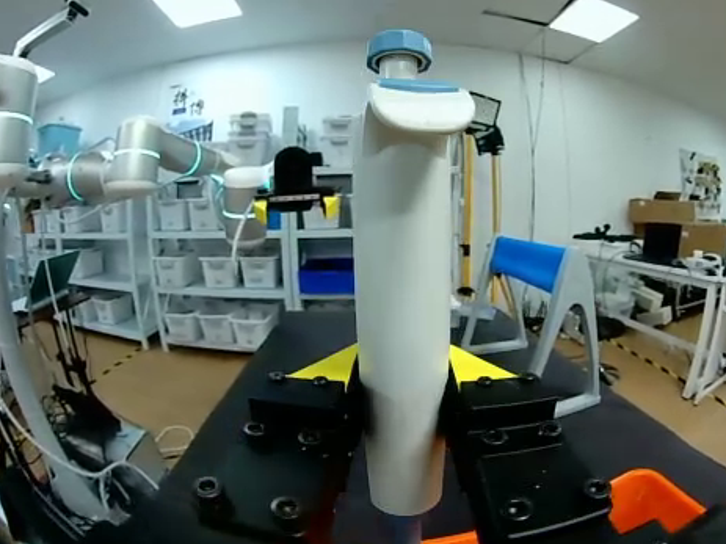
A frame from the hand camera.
Relative to the camera, the surface at (x=457, y=8) sits at a depth of 6.0 ft.
Relative to the camera, the surface at (x=358, y=44) sits at a depth of 7.9 ft.
Relative to the camera, the surface at (x=286, y=38) sits at a depth of 7.7 ft.
Relative to the camera, the surface at (x=273, y=342) sits at a depth of 2.7 ft.
Relative to the camera, the surface at (x=325, y=226) sits at a depth of 7.3 ft.
Relative to the camera, the surface at (x=210, y=281) sits at a depth of 7.5 ft.
The distance from the camera to the surface at (x=559, y=124) comes out to 8.3 ft.
A string stretched from the surface at (x=325, y=226) to the surface at (x=286, y=38) would measure 5.8 ft.
